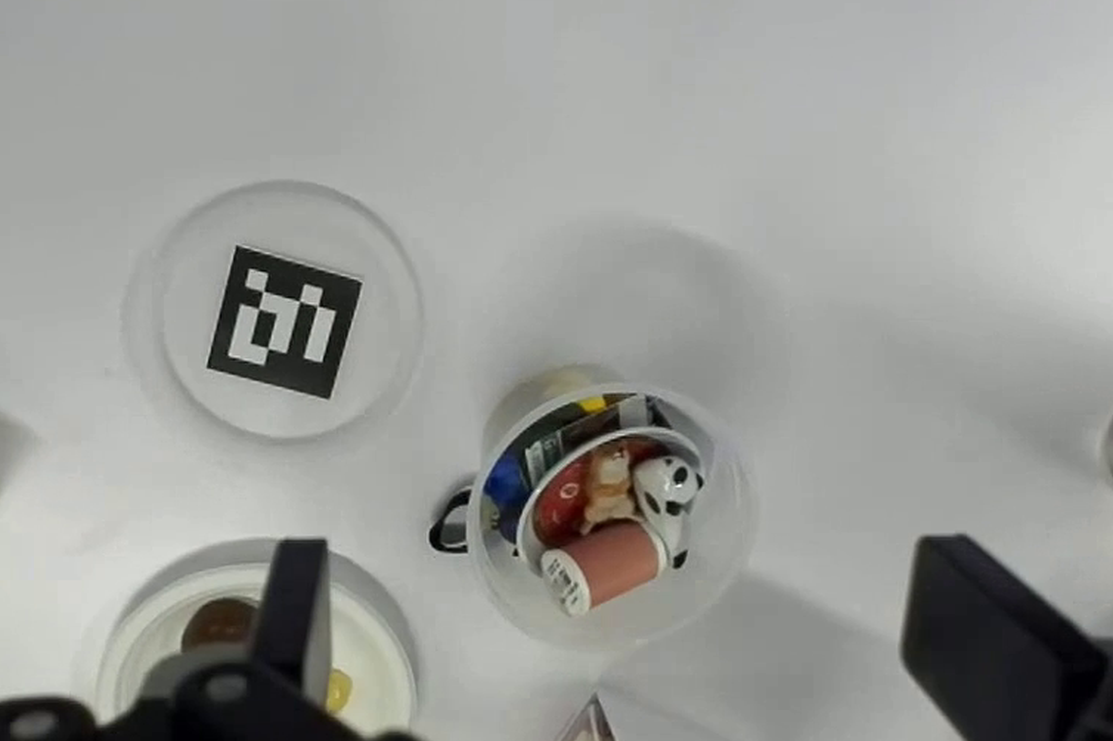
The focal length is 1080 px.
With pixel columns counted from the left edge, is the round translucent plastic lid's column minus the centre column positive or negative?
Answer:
Negative
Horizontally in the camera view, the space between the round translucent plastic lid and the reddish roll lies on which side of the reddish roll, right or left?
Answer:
Left
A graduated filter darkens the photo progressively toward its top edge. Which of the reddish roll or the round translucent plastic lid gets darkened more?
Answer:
The round translucent plastic lid
